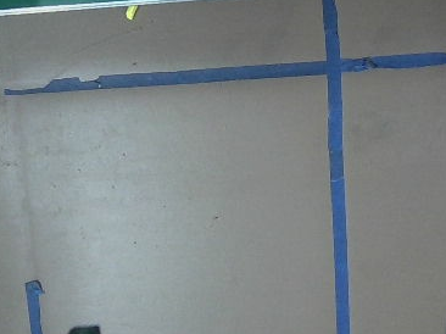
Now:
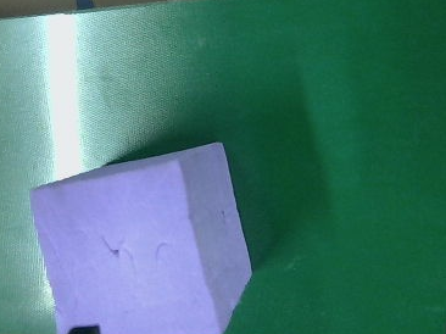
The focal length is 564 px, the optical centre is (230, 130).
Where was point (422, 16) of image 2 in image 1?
out of view
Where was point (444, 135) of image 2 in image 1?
out of view
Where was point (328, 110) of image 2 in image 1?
out of view
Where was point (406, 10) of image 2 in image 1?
out of view
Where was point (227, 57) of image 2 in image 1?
out of view
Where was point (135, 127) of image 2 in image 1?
out of view
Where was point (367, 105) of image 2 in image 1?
out of view
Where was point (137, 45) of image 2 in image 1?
out of view
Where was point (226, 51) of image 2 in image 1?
out of view
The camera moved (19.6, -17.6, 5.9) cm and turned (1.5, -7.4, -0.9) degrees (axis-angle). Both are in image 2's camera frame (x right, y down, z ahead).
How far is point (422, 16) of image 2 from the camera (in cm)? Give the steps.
Match in image 1: out of view, so can't triangulate
Depth ≈ 21.5 cm
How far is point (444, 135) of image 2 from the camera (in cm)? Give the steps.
Match in image 1: out of view, so can't triangulate
Depth ≈ 21.9 cm
